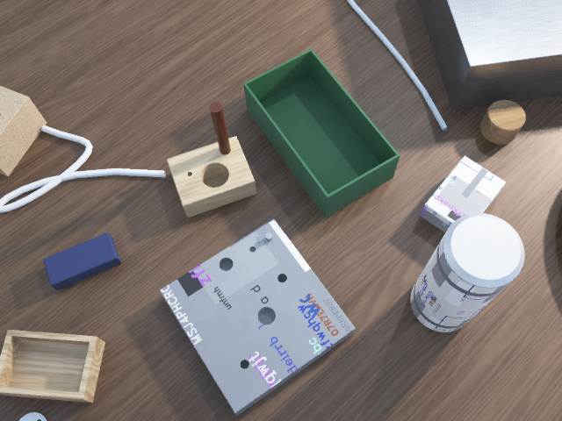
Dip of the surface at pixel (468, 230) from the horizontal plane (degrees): 0
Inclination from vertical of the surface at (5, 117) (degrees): 89
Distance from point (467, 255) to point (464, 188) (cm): 16
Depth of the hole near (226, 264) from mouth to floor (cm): 1
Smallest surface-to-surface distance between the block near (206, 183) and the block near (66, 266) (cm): 7
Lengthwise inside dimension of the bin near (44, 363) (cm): 7
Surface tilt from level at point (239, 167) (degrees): 0
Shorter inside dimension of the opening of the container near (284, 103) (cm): 7
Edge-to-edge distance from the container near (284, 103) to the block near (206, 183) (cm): 3
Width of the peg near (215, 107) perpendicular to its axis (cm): 1
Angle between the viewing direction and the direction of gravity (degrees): 25
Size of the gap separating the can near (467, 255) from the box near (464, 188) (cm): 3
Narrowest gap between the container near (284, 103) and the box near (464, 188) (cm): 4
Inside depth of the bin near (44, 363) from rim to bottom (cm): 2
